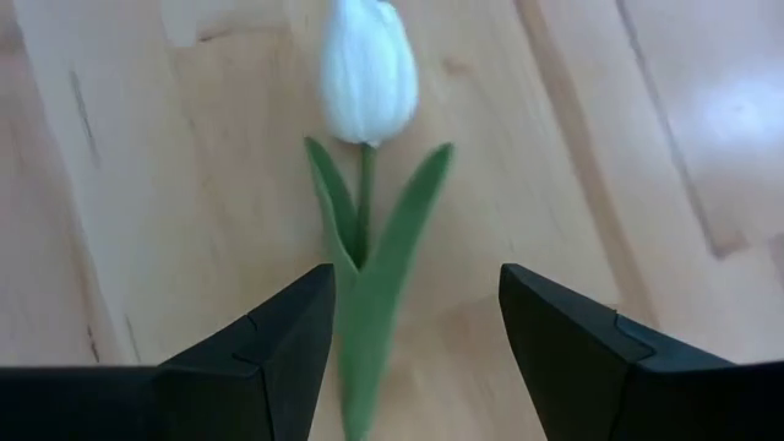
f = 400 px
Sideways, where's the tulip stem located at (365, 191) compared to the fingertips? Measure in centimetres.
1.9 cm to the left
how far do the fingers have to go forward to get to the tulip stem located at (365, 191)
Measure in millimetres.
around 44 mm
